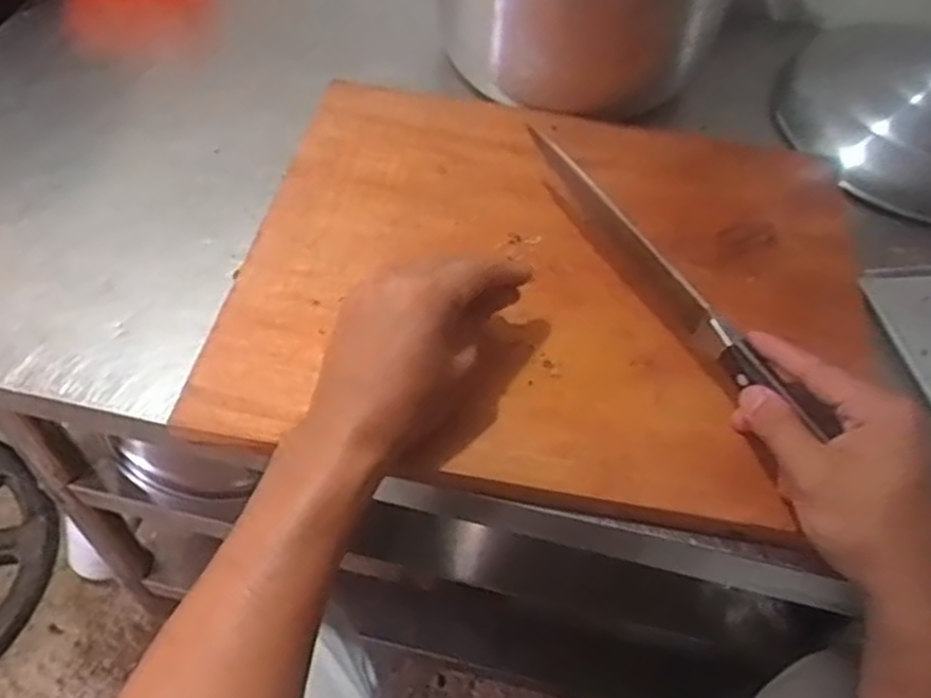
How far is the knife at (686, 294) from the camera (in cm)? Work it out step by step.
Edge pixels: (527, 128), (842, 433)
Physical size parallel to the image plane ≈ 27.4 cm
Size in pixels = √((842 - 527)² + (433 - 128)²) = 438 px
Focal length ≈ 770 px
Distance = focal length × physical size / size in pixels = 770 × 27.4 / 438 = 48.2 cm
